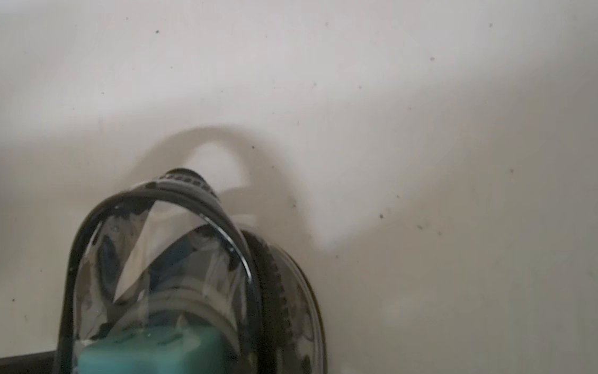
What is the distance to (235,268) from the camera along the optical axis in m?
0.109

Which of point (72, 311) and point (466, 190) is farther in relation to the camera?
point (72, 311)

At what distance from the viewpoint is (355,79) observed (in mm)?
112

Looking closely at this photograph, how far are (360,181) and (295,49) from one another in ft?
0.151

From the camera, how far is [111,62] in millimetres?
143

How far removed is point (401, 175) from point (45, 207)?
0.509ft

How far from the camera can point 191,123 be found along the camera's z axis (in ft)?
0.422

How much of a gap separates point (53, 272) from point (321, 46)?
0.146 metres

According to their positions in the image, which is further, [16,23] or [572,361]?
[16,23]

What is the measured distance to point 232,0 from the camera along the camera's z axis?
126 millimetres

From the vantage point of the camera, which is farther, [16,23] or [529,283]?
[16,23]

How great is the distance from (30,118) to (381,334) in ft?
0.583

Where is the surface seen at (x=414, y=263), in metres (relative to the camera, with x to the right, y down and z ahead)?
(0.032, 0.020, 0.106)

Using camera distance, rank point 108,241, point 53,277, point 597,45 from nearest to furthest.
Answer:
1. point 597,45
2. point 108,241
3. point 53,277

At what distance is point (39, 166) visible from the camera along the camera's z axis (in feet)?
0.511

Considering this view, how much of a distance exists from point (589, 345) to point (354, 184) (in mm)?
65

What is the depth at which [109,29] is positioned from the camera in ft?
0.472

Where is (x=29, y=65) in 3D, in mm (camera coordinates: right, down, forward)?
(-135, -57, 161)

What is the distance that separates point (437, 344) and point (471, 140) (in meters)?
0.053

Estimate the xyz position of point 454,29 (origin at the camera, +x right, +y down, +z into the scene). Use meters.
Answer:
(0.043, -0.041, 0.104)

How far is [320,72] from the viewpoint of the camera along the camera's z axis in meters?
0.115

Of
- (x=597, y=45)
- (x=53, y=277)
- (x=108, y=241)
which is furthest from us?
(x=53, y=277)

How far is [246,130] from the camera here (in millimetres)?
122
